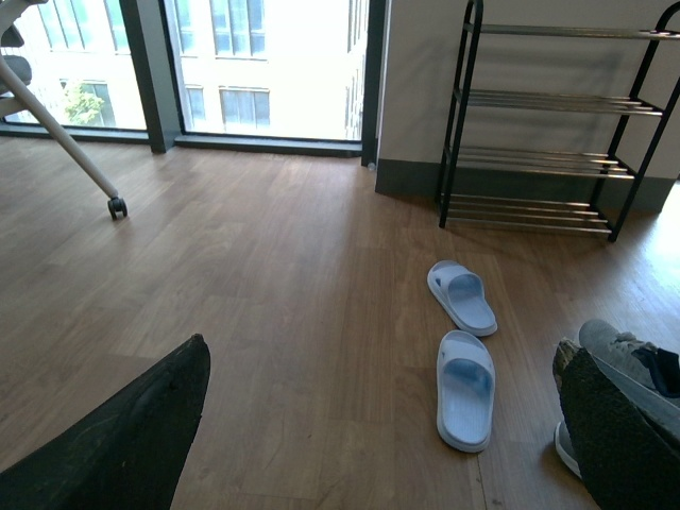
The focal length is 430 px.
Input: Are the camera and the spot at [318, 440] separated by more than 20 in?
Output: Yep
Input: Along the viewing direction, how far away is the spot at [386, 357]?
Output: In this image, the depth of the spot at [386, 357] is roughly 31.2 in.
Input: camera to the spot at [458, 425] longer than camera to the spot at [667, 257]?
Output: Nope
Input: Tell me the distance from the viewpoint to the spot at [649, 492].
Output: From the viewpoint of this photo, the spot at [649, 492] is 2.8 in away.
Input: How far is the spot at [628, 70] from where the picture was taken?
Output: In this image, the depth of the spot at [628, 70] is roughly 42.3 in.
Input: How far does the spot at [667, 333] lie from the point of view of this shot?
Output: The depth of the spot at [667, 333] is 32.8 in.
